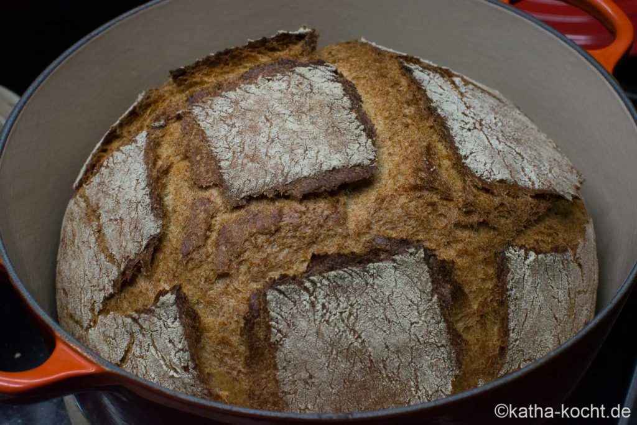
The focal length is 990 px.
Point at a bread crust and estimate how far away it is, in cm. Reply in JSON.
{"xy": [320, 228], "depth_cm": 39.5}
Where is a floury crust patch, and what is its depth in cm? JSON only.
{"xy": [286, 130], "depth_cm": 41.2}
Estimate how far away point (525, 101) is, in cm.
51.3
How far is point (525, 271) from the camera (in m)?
0.404
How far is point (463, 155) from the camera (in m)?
0.415
